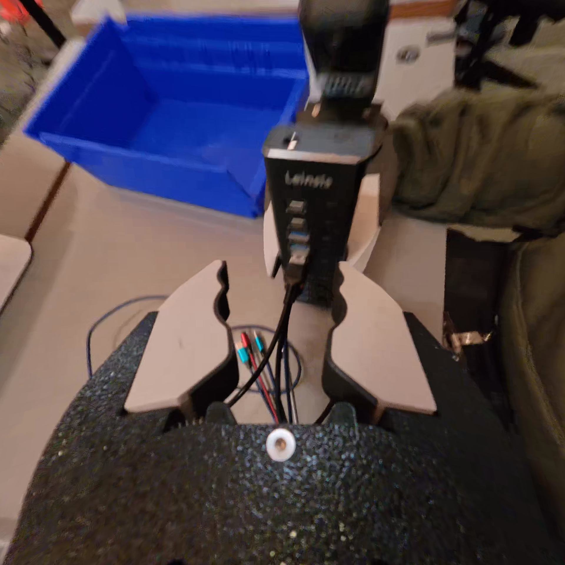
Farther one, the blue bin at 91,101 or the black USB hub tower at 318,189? The blue bin.
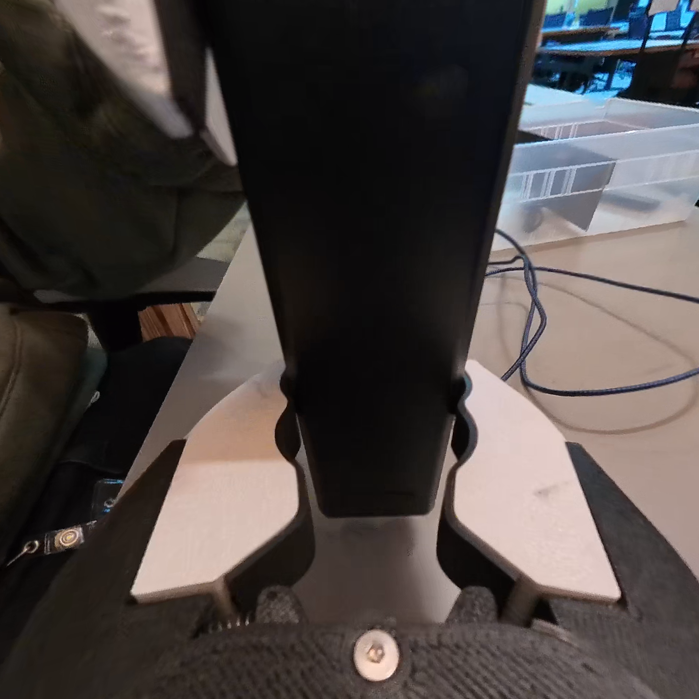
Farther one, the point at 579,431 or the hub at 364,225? The point at 579,431.
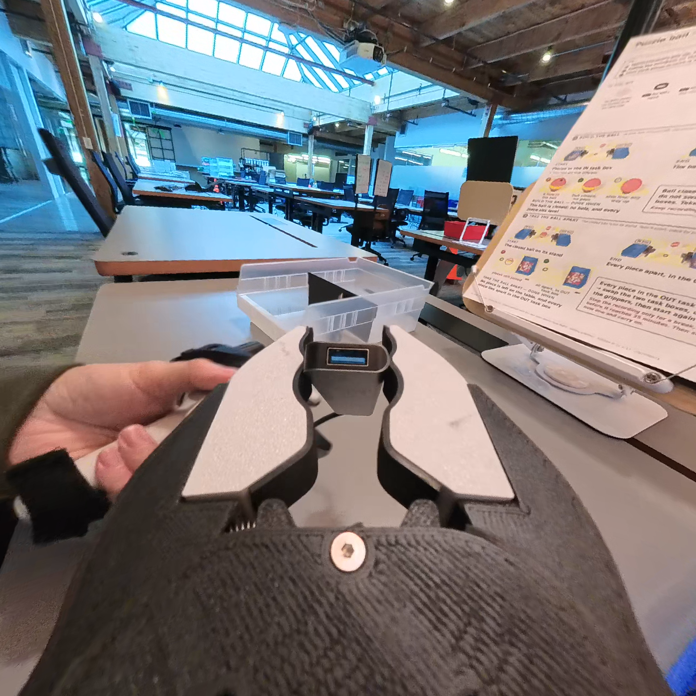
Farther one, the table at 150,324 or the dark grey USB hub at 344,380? The table.
